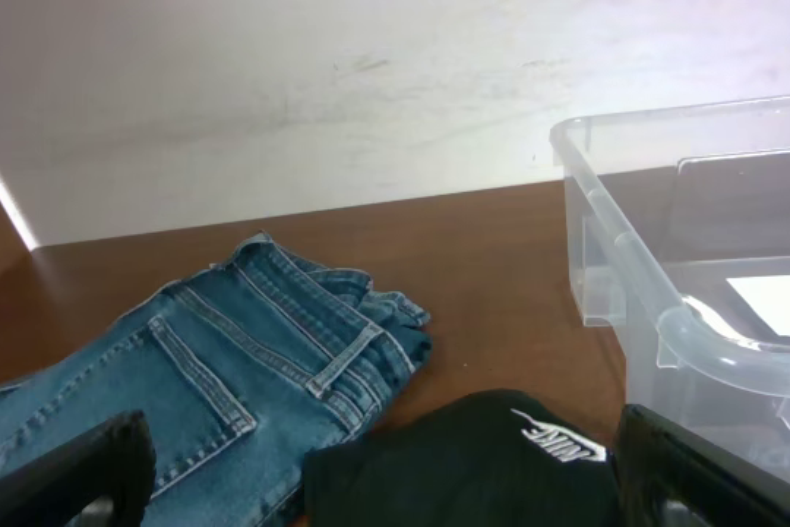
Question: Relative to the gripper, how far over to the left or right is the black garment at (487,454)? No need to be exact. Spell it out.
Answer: Right by five centimetres.

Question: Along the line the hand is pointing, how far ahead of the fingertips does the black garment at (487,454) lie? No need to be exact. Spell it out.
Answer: Ten centimetres.

